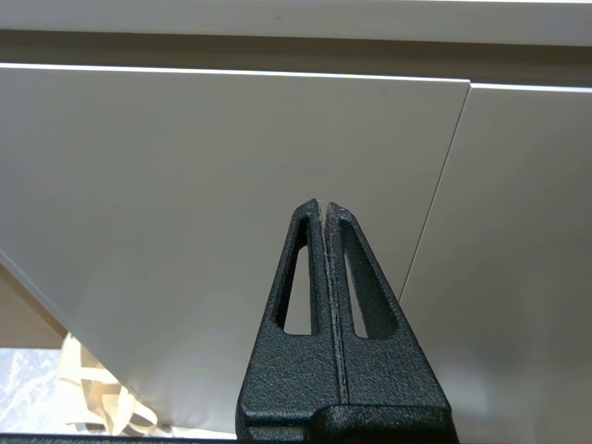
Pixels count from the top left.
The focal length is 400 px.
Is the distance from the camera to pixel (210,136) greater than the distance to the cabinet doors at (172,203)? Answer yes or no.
no

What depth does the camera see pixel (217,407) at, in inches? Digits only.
34.8

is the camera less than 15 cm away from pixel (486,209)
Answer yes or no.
no

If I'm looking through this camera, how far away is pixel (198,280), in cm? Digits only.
52.5

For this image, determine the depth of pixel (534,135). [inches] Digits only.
11.7

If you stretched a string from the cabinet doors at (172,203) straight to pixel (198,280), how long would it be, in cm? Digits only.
14.8

